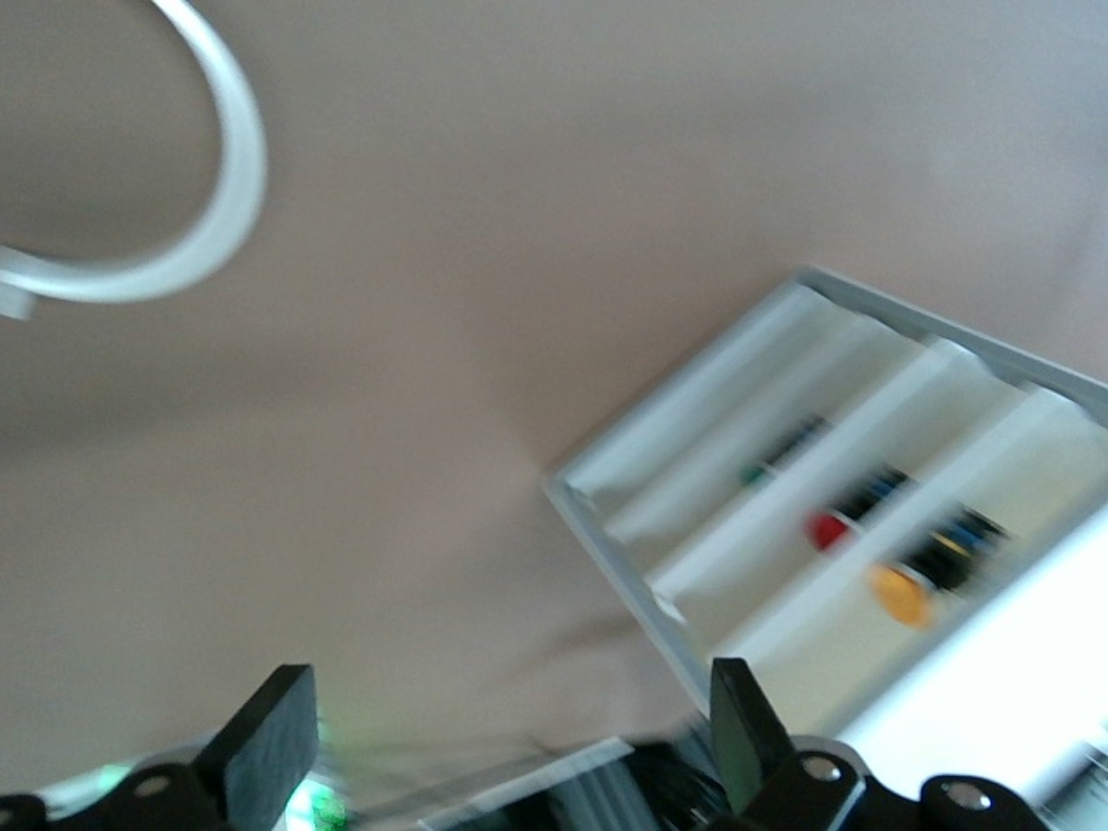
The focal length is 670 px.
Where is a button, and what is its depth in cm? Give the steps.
Pixel: (904, 596)
Edges: (888, 612), (913, 579)
Size in the image = √((913 − 888)² + (612 − 579)²) = 41 px
True size ≈ 2.4 cm
Distance from the camera = focal length × true size ÷ size in the image = 670 × 2.4 ÷ 41 = 39.2 cm
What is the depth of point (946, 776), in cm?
10.0
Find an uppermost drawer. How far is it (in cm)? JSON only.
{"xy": [968, 502], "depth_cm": 40.4}
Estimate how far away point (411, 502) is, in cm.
51.2
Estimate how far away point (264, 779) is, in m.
0.124
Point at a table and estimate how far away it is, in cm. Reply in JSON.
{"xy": [502, 727], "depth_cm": 70.8}
